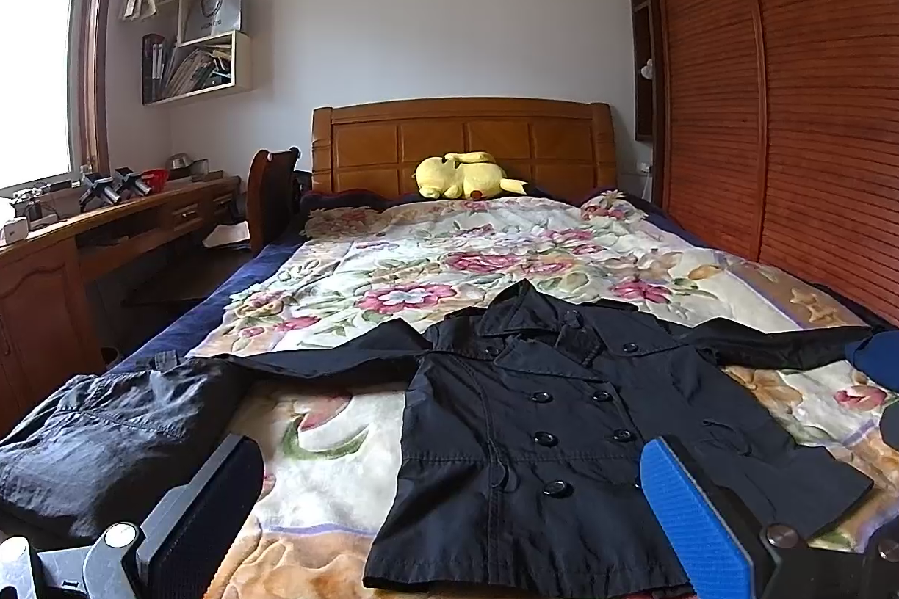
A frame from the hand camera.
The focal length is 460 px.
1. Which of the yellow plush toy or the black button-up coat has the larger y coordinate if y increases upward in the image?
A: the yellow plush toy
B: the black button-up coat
A
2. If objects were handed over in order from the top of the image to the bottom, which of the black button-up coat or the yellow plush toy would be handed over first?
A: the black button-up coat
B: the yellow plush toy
B
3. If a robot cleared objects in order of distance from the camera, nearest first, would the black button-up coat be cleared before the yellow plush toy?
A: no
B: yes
B
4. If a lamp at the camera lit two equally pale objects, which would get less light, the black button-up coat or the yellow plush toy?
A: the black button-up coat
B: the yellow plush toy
B
